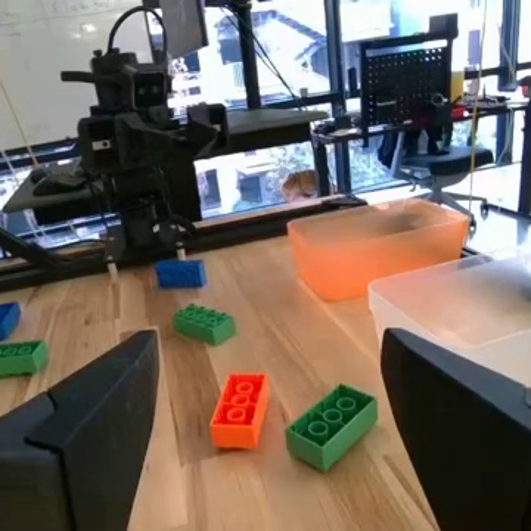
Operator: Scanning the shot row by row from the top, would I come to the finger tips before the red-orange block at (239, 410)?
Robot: Yes
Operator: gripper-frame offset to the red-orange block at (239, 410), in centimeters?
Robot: 0.3 centimeters left, 16.7 centimeters down, 19.6 centimeters forward
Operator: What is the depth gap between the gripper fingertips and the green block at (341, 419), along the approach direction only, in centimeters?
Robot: Around 17.4 centimeters
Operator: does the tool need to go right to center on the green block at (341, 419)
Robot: Yes
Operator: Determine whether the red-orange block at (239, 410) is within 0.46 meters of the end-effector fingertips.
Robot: Yes
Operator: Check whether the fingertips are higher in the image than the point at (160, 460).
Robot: Yes
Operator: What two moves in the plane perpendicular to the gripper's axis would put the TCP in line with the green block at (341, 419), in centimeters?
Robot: 6.6 centimeters right, 15.8 centimeters down
